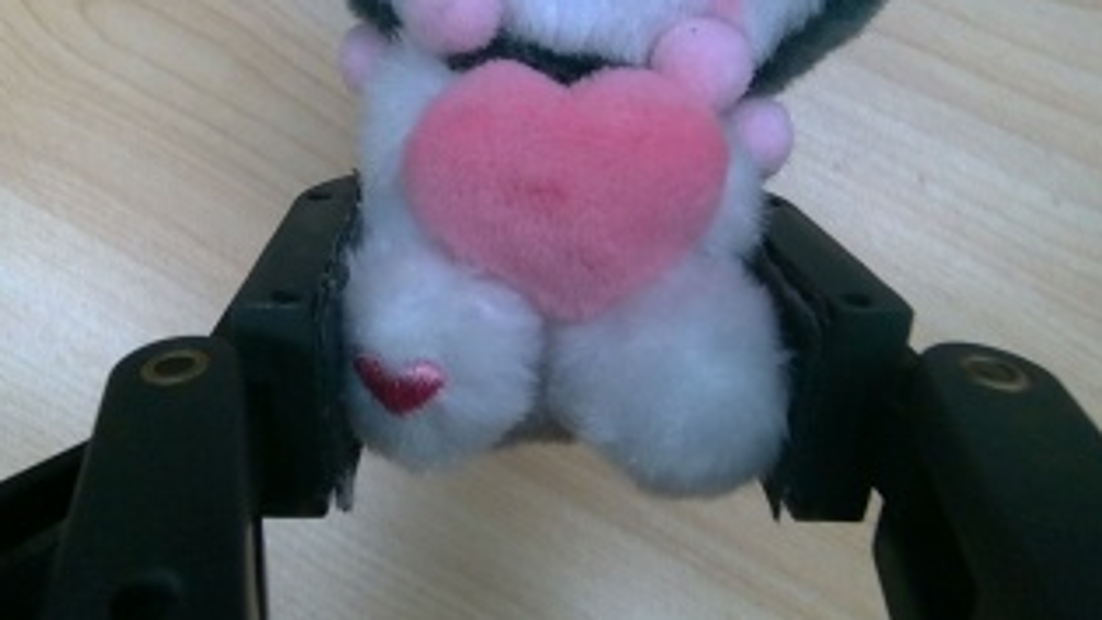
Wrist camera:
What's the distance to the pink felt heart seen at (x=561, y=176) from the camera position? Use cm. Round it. Approximately 6 cm.
